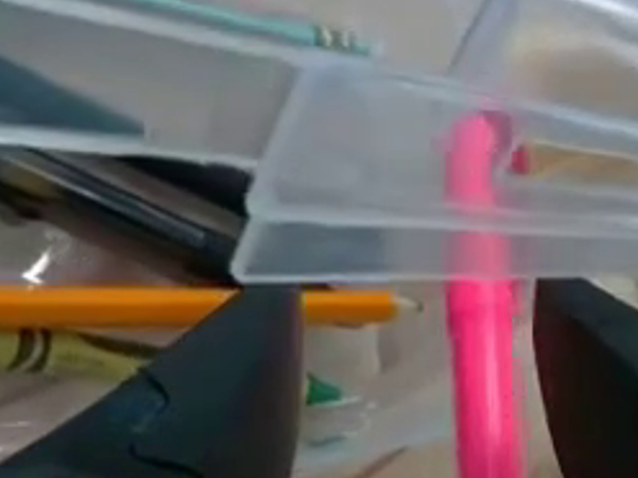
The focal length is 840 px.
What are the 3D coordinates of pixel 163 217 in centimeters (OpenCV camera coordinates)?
(-3.6, -0.5, 19.4)

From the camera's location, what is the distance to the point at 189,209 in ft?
0.648

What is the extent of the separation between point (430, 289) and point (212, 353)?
0.580ft

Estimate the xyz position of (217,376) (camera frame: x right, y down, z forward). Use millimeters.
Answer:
(-9, 12, 76)

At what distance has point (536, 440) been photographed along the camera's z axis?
278mm

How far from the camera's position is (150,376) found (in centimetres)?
7.7

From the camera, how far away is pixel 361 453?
0.228 meters

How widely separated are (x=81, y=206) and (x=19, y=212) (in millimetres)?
13

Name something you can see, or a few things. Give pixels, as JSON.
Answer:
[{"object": "pen", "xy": [482, 394]}]

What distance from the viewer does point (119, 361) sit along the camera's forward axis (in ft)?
0.590

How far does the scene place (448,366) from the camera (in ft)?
0.833

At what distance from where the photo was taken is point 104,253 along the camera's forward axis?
0.607 ft

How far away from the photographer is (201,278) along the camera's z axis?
7.86 inches
